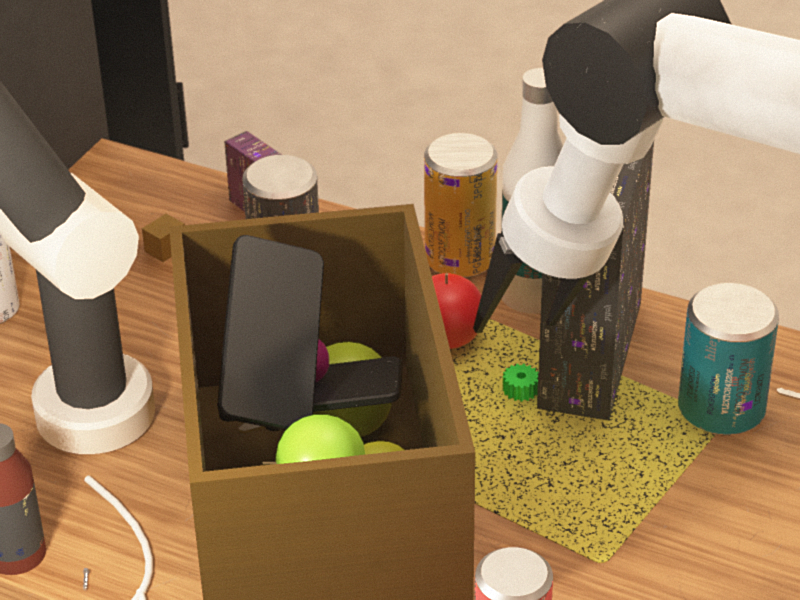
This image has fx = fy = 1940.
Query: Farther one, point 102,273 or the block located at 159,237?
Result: block located at 159,237
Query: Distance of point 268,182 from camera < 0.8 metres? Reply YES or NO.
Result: NO
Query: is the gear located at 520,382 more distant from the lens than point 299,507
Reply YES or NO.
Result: YES
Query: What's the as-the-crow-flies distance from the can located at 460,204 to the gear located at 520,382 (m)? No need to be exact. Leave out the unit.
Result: 0.2
